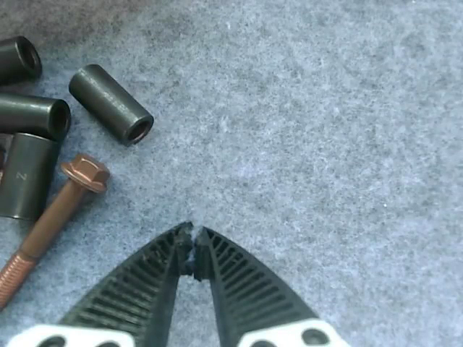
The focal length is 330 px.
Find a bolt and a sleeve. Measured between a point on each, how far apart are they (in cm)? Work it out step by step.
Bolt: at (54, 214), depth ≈ 12.7 cm
Sleeve: at (110, 104), depth ≈ 13.4 cm
Offset in the image plane ≈ 4.8 cm
Depth offset = 13.4 − 12.7 = 0.7 cm
Straight-line distance = √(offset in the image plane² + depth offset²) = √(4.8² + 0.7²) = 4.9 cm
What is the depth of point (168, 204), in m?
0.141
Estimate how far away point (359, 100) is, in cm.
14.5
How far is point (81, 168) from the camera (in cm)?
12.6
